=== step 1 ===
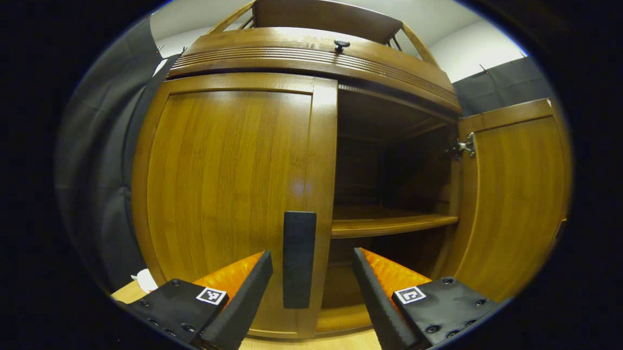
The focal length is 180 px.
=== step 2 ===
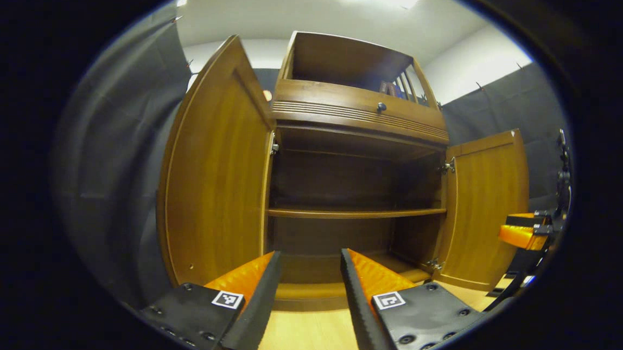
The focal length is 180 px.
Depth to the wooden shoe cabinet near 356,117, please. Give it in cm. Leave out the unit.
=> 40.8
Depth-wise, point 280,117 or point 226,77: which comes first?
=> point 226,77
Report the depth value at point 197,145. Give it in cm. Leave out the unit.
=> 12.6
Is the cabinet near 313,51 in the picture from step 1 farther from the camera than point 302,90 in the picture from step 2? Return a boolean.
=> false
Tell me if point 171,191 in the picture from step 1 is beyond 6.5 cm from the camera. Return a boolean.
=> true
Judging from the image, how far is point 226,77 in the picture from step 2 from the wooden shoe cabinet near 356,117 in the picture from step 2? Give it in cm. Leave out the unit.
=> 33.8
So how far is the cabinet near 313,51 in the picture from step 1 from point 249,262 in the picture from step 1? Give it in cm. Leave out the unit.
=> 29.7
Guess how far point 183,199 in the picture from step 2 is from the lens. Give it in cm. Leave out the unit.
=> 11.1
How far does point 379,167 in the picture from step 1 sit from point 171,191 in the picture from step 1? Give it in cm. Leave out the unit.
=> 61.8
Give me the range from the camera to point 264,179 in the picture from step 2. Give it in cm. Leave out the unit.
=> 35.2
